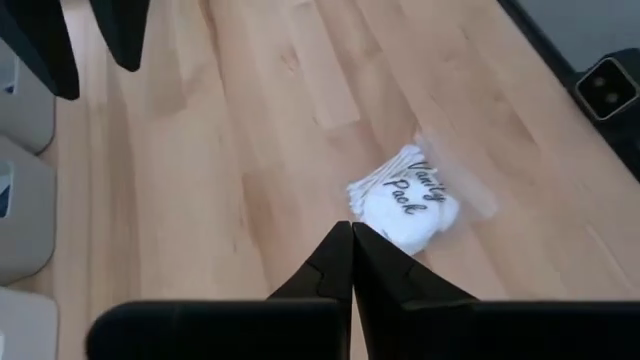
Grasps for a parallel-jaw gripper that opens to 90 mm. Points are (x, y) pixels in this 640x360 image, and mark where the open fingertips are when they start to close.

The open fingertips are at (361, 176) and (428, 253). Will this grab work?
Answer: Yes

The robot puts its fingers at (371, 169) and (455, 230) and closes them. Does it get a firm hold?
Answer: Yes

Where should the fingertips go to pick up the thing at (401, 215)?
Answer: [[365, 234], [446, 179]]

